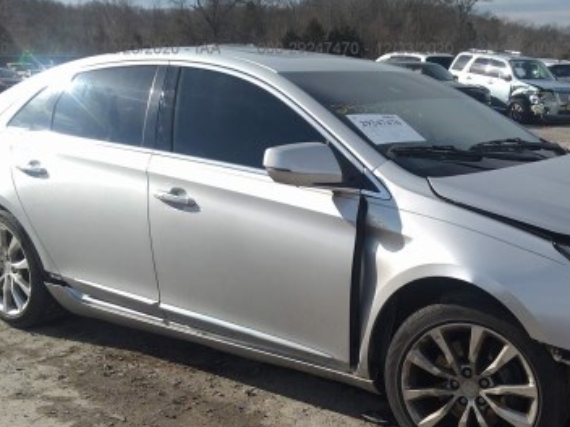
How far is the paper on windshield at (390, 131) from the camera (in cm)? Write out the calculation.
Edge pixels: (346, 117), (425, 140)
Physical size ≈ 39.2 cm
Apparent size = √((425 − 346)² + (140 − 117)²) = 82 px
Focal length ≈ 780 px
Distance = focal length × physical size / apparent size = 780 × 39.2 / 82 = 372.9 cm
